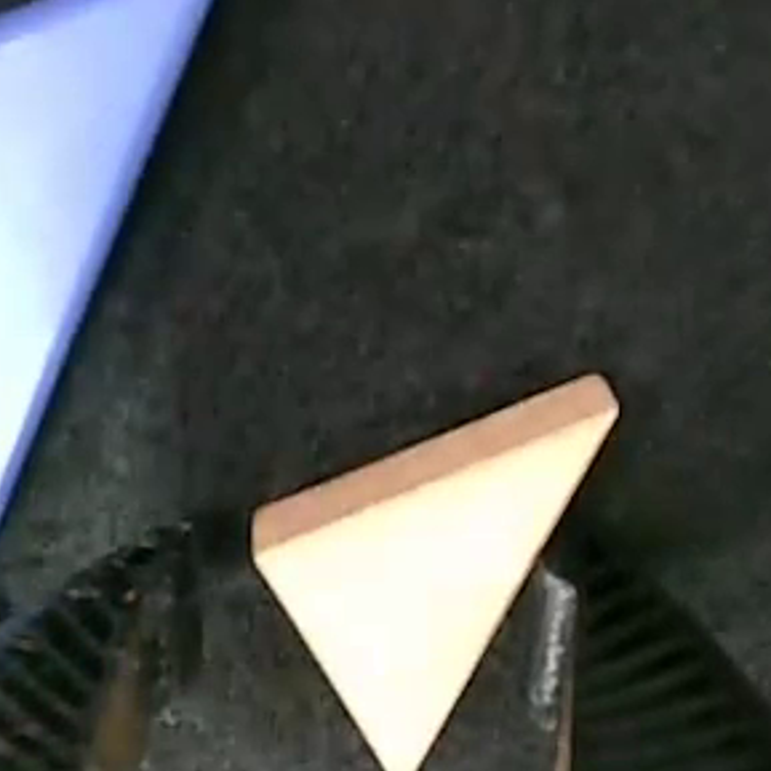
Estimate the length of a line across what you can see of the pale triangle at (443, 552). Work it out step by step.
True span ≈ 2.2 cm
Opposite edges: (323, 485), (516, 593)
Span in the image = √((516 - 323)² + (593 - 485)²) = 221 px
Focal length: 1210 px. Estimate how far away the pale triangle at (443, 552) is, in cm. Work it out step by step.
Distance from the camera = focal length · true span / span in the image = 1210 · 2.2 / 221 = 12.0 cm
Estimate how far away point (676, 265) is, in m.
0.11
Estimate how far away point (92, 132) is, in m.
0.09
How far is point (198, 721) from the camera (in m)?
0.14
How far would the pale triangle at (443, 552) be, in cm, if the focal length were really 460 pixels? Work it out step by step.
Distance from the camera = focal length · true span / span in the image = 460 · 2.2 / 221 = 4.6 cm
